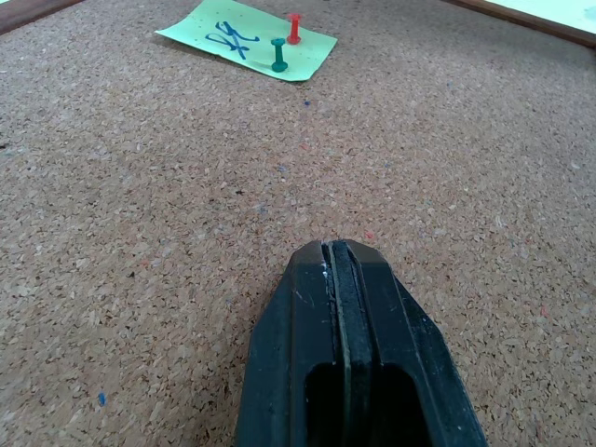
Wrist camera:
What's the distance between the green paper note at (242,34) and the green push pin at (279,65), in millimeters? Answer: About 33 mm
